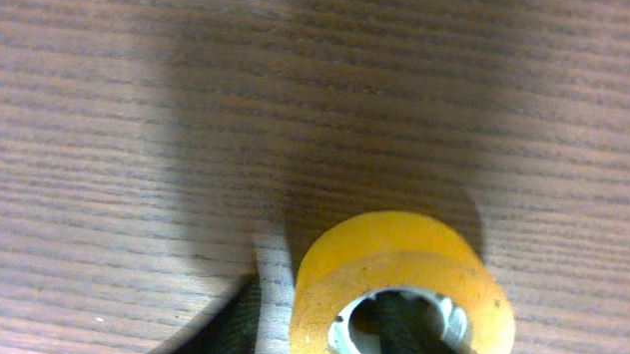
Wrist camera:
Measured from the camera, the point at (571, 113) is 7.6 centimeters away.
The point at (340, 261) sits 7.4 centimeters from the camera.
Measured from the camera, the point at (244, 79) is 7.6 centimeters away.
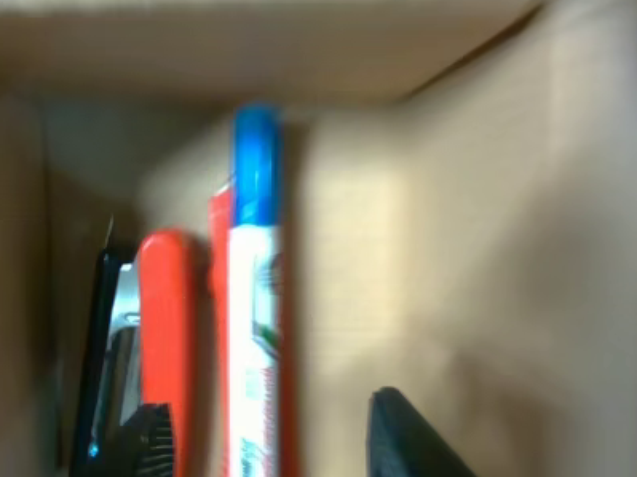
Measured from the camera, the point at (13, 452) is 15.6 centimeters away.
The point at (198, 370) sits 18.6 centimeters from the camera.
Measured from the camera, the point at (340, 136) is 19.7 centimeters away.
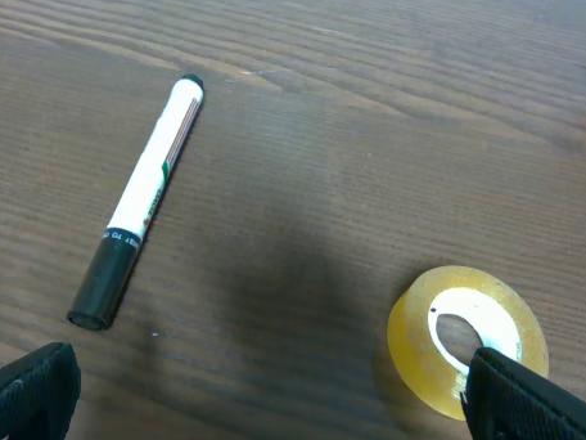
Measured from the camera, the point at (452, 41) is 29.7 centimeters away.
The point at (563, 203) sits 22.7 centimeters from the camera.
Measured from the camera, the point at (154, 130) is 20.2 centimeters away.
